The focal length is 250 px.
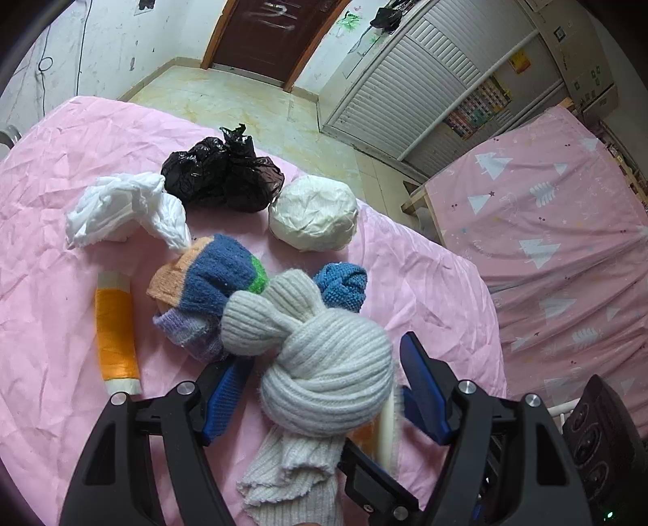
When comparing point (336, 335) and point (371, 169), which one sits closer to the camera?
point (336, 335)

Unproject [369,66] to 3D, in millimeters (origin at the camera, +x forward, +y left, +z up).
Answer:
(1187, -286, 1376)

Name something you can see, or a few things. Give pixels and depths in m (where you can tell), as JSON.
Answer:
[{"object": "blue knit ball", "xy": [342, 285], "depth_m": 0.134}, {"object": "white crumpled bag", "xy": [122, 211], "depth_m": 0.062}, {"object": "knotted white knit sock", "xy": [328, 364], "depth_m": 0.081}, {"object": "pink bed sheet", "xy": [49, 243]}, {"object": "white paper ball", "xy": [314, 219], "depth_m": 0.138}, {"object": "pink tree-pattern sheet", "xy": [567, 243]}]

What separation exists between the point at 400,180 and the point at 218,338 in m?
2.203

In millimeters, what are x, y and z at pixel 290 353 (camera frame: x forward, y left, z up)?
(81, 12, -26)

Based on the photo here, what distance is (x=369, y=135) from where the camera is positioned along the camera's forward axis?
1741mm

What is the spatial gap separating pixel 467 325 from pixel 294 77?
2368 mm

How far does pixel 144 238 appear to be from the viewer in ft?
0.355

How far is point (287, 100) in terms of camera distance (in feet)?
5.624

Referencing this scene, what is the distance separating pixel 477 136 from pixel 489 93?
0.481 metres

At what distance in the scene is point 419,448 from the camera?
0.138 m

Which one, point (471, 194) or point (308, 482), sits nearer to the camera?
point (308, 482)

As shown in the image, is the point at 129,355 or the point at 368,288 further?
the point at 368,288

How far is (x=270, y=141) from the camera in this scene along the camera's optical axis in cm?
136.3

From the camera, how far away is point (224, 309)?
8.3 cm

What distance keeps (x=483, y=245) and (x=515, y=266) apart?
225mm

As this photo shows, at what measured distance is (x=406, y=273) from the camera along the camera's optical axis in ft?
0.680

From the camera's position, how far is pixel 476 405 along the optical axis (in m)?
0.062
